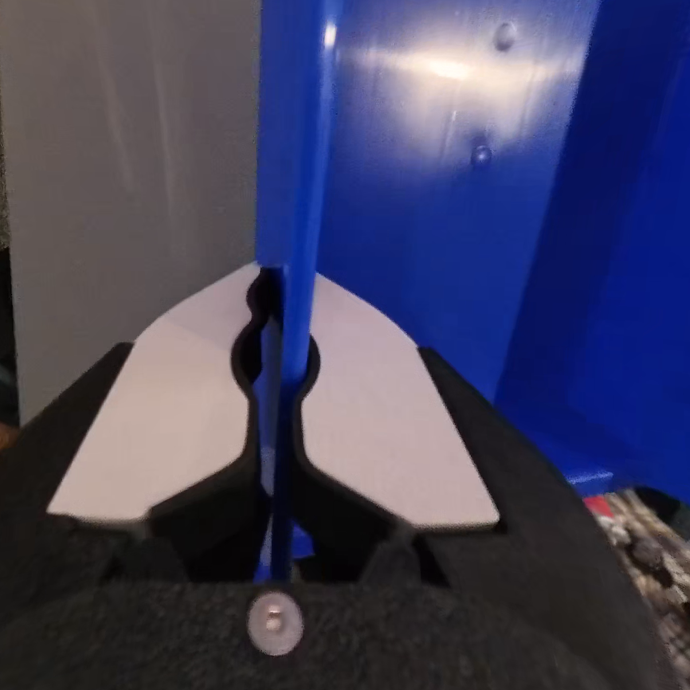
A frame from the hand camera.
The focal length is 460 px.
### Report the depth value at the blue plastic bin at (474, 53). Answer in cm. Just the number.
17.5

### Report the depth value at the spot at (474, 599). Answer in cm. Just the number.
6.1

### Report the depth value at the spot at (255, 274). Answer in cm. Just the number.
11.4

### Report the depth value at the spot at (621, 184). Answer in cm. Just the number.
22.1

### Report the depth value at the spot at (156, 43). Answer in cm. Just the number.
18.6

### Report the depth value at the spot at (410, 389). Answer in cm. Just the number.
8.9

